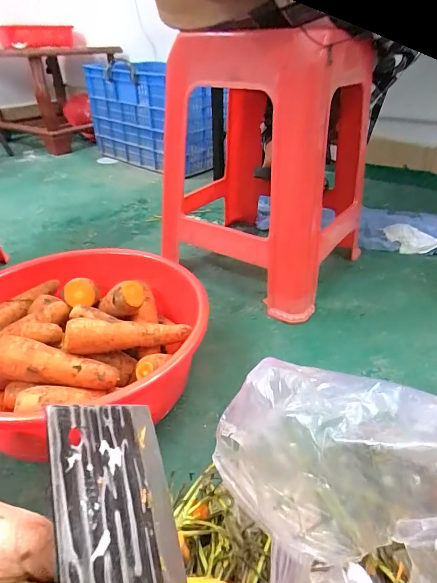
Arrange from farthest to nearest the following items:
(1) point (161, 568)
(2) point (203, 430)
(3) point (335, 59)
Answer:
(3) point (335, 59) → (2) point (203, 430) → (1) point (161, 568)

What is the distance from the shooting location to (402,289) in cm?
82.8

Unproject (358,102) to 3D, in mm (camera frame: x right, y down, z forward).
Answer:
(280, -379, 746)

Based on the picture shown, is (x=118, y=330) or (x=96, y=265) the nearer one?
(x=118, y=330)

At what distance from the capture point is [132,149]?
1573 mm

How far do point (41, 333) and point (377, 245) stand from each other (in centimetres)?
80.5

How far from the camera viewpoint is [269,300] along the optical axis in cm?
72.0

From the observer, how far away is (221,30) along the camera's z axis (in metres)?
0.59

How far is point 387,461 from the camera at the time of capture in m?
0.23

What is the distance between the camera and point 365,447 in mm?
243

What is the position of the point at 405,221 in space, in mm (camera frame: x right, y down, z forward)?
(481, -179, 956)

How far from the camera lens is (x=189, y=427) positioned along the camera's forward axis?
0.53 m

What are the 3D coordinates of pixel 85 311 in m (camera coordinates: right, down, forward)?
(-0.192, 0.029, 0.536)

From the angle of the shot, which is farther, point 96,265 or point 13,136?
point 13,136

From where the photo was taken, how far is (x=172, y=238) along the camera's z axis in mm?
825

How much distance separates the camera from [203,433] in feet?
1.69

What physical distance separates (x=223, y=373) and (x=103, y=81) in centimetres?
141.3

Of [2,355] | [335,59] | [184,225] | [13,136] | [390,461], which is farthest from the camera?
[13,136]

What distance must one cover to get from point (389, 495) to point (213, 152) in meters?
1.52

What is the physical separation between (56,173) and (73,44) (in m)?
0.80

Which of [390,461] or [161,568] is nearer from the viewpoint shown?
[161,568]

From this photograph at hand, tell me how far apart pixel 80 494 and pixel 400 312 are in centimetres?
72.0

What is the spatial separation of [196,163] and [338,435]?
57.53 inches
